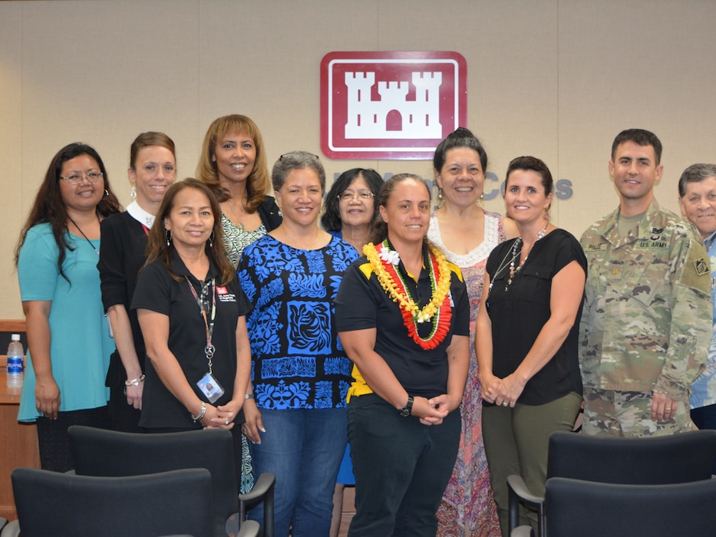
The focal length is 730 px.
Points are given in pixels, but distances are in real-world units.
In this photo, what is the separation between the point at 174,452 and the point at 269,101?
166 inches

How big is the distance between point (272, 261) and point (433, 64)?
11.0ft

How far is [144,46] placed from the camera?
566 cm

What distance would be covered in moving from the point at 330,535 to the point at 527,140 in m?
3.67

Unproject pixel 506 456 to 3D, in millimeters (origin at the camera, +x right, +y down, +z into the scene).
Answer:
(562, 712, 2789)

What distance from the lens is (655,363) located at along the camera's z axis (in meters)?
2.79

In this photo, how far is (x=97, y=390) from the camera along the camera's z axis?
9.59 ft

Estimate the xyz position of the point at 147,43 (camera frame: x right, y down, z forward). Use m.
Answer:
(-1.63, -1.75, 5.66)

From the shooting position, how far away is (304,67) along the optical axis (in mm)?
5677

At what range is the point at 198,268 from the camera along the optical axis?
2643 mm

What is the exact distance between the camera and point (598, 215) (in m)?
5.78

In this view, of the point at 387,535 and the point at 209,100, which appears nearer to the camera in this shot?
the point at 387,535

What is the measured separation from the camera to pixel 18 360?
12.1ft

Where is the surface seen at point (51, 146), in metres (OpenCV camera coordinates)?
(-2.41, -0.96, 5.72)

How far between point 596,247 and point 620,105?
316 cm

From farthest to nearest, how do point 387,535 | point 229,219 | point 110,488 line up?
point 229,219, point 387,535, point 110,488

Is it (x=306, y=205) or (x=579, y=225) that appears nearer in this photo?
(x=306, y=205)

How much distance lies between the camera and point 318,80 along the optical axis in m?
5.68

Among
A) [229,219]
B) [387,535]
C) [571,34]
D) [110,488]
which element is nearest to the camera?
[110,488]

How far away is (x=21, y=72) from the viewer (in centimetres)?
567

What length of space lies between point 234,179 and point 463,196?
101 centimetres

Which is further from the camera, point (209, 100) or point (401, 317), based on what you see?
point (209, 100)

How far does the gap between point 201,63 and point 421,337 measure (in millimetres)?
3889
